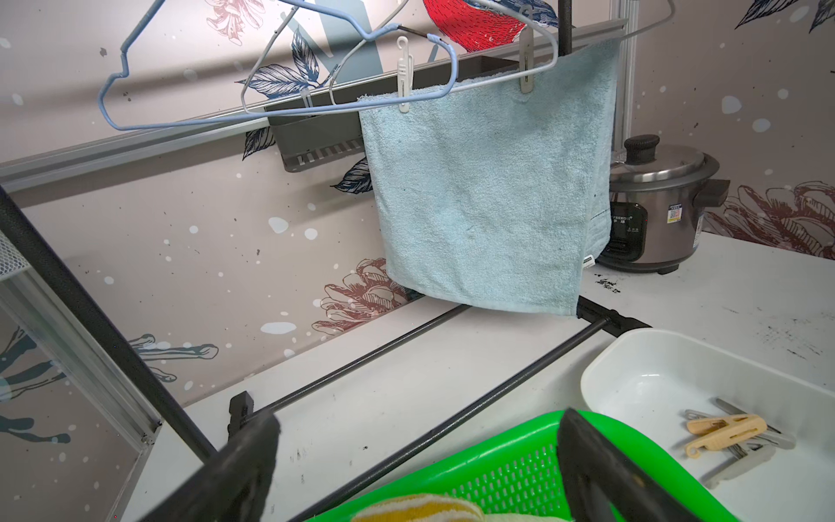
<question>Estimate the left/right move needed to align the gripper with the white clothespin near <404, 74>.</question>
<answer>13 millimetres left</answer>
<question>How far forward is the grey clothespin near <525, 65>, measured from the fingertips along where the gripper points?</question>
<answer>316 millimetres</answer>
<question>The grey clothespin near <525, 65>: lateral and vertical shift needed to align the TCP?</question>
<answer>121 millimetres right, 117 millimetres up</answer>
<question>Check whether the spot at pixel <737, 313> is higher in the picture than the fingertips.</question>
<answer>yes</answer>
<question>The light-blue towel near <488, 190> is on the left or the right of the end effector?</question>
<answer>right</answer>
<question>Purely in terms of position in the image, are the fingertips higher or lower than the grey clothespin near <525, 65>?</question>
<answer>lower</answer>
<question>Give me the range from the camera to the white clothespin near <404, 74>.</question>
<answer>348 millimetres</answer>
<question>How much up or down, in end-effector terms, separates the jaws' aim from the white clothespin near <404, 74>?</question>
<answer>110 millimetres up</answer>
